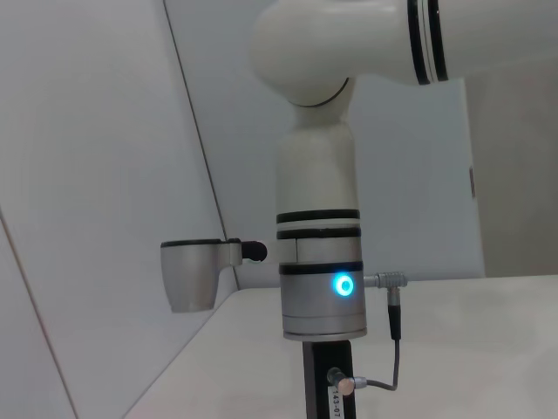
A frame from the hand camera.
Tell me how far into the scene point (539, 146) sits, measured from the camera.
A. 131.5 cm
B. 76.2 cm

A.

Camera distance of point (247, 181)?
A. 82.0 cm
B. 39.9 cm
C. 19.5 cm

A.

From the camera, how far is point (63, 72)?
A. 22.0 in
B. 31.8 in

A.

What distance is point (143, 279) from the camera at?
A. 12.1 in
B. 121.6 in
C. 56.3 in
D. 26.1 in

D.

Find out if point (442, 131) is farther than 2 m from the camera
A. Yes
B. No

B.

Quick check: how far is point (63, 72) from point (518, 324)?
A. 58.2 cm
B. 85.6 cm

A.

